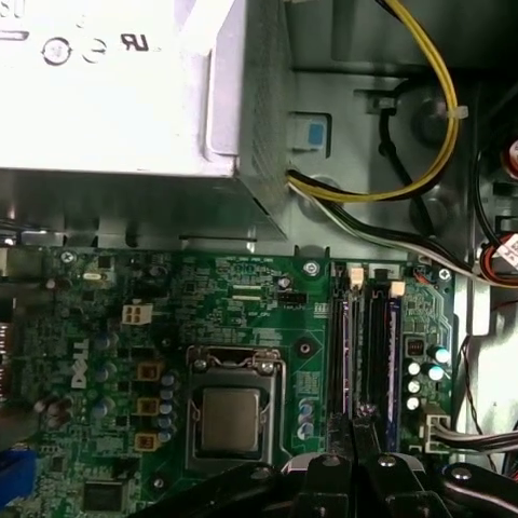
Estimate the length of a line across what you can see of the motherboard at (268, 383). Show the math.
Actual size ≈ 23.8 cm
Opposite edges: (10, 383), (451, 383)
Size in the image = 451 - 10 = 441 px
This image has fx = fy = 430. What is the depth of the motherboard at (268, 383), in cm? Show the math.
Depth = focal length * actual size / size in the image = 430 * 23.8 / 441 = 23.2 cm
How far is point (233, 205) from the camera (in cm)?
12.9
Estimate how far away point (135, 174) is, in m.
0.093
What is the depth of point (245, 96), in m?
0.097
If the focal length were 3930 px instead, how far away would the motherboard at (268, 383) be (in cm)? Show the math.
Depth = focal length * actual size / size in the image = 3930 * 23.8 / 441 = 212.1 cm
